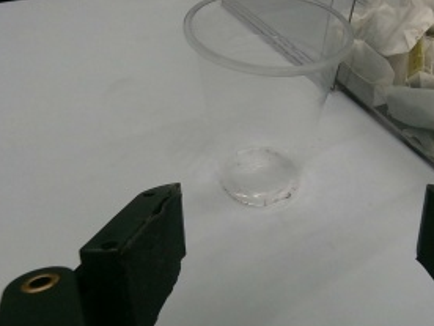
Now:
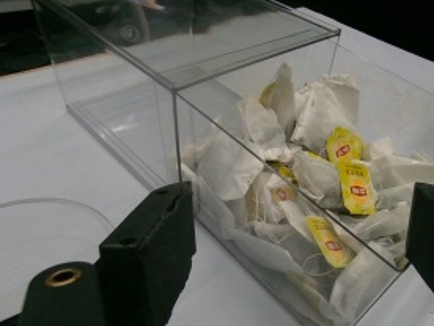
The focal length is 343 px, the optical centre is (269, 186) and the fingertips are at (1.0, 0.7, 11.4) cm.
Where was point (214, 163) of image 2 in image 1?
[378, 27]
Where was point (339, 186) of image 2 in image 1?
out of view
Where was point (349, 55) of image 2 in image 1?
out of view
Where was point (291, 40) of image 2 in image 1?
out of view
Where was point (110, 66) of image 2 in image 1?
out of view
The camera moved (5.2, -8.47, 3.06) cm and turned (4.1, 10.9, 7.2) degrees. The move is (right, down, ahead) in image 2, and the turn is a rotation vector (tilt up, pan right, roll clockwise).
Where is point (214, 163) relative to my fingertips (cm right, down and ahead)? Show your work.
Match in image 1: (378, 27)
Lens distortion: small
Without the rotation = (378, 27) rotated by (-4.1, -10.9, -7.2) degrees = (290, 53)
Disparity in y = 53 − 163 = -110 px
Pixels from centre = 53 − 186 = -133 px
Depth = (focal length × move down − pixels from centre × move ahead) / disparity = (343 × (-8.47) − (-133) × 3.06) / (-110) = (-2905.21 − (-406.98)) / (-110) = -2498.23 / (-110) = 22.7 cm
Right of the camera = (x − centre x) × depth / focal length = (214 − 269) × 22.7 / 343 = -3.6 cm
Down from the camera = (y − centre y) × depth / focal length = (163 − 186) × 22.7 / 343 = -1.5 cm
Offset = (right, down, depth) − fingertips = (-3.6, -1.5, 22.7) − (1.0, 0.7, 11.4) = (-4.6, -2.2, 11.3) cm
Between the fingers? no
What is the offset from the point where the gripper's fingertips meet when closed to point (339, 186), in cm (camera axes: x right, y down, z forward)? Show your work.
Match in image 1: out of view, so can't triangulate
Depth by eye ≈ 19.9 cm
Right of the camera = (x − centre x) × depth / focal length = (339 − 269) × 19.9 / 343 = 4.1 cm
Down from the camera = (y − centre y) × depth / focal length = (186 − 186) × 19.9 / 343 = 0.0 cm
Offset = (right, down, depth) − fingertips = (4.1, 0.0, 19.9) − (1.0, 0.7, 11.4) = (3.1, -0.7, 8.5) cm
Between the fingers? no
